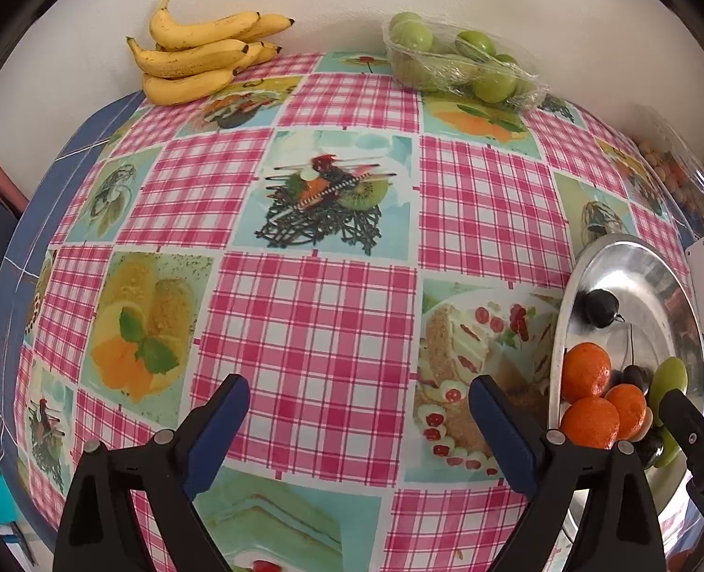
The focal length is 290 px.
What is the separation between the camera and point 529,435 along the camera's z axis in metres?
0.07

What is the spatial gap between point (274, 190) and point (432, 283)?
4.96 inches

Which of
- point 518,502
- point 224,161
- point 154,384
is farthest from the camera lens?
point 224,161

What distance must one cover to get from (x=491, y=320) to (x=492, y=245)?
0.169ft

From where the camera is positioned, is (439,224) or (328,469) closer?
(328,469)

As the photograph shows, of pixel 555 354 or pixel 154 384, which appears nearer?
pixel 555 354

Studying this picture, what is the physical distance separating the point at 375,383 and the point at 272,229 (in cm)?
11.4

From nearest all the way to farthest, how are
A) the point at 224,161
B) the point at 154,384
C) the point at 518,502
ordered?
the point at 518,502
the point at 154,384
the point at 224,161

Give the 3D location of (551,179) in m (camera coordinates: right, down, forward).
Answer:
(0.173, -0.096, 0.193)

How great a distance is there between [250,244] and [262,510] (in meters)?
0.16

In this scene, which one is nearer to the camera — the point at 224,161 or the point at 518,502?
the point at 518,502

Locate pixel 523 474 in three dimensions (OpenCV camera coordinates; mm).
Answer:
(49, 54, 58)

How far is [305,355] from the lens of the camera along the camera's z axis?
14.8 centimetres

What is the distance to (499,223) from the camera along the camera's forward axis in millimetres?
176

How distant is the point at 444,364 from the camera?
14.3 cm

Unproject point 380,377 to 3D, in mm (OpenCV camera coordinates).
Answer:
(15, 47, 142)

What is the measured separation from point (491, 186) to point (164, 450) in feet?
0.78

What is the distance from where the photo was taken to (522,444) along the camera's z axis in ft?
0.21

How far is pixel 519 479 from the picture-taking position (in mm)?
59

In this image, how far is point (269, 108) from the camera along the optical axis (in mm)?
233

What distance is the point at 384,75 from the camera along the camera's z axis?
259 mm

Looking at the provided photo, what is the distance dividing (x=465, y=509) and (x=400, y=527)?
0.04 m

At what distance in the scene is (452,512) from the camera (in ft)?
0.36
